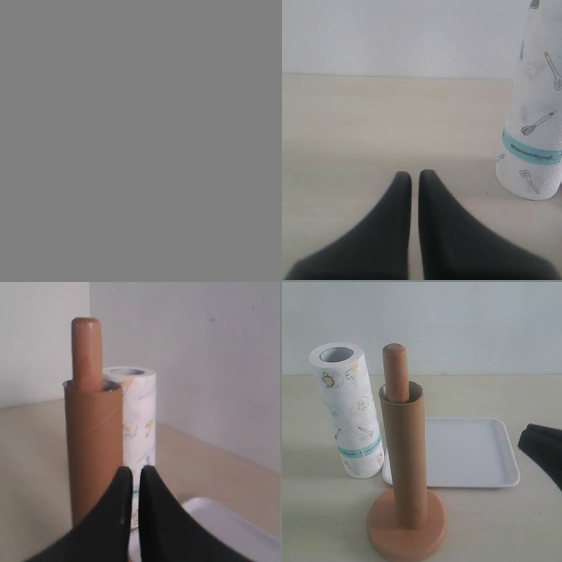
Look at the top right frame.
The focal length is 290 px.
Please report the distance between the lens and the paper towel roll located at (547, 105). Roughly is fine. approx. 31 cm
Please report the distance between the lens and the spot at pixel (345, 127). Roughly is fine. approx. 50 cm
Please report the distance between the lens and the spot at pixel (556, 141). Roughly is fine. approx. 33 cm
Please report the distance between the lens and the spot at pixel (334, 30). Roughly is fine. approx. 62 cm
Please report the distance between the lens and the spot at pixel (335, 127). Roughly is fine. approx. 50 cm
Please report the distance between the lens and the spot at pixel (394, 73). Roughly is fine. approx. 68 cm
